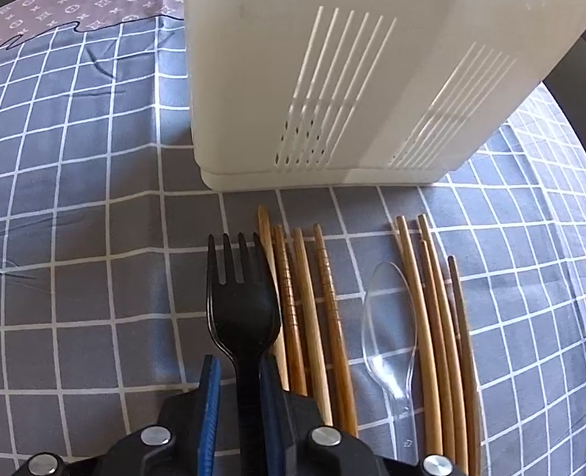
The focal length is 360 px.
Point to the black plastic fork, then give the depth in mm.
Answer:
(243,300), 133 mm

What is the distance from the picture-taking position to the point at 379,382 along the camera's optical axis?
139 millimetres

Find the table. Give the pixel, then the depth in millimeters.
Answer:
(18, 259), 126 millimeters

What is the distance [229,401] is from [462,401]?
104 mm

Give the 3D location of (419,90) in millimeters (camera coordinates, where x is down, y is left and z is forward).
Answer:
(-52, -46, 115)

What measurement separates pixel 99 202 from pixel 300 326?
104 millimetres

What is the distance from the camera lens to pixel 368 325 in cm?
14.9

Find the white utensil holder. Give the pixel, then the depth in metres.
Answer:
(359, 41), 0.092 metres

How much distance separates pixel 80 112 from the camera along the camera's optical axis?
16.6 cm

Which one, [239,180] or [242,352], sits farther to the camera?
[239,180]

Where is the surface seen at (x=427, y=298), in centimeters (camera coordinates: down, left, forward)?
(2.7, -6.4, 16.1)

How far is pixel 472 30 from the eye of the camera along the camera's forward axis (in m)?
0.089

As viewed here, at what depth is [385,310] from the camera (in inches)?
6.03

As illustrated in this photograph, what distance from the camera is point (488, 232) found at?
189 millimetres

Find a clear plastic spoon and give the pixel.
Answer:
(387, 323)

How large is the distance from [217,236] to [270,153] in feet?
0.137

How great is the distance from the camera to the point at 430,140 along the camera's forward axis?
0.147 meters

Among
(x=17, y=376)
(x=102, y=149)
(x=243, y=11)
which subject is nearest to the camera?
(x=243, y=11)

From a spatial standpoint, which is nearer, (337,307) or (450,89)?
(450,89)

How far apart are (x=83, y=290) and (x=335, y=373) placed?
10.8cm

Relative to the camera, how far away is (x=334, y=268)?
157mm
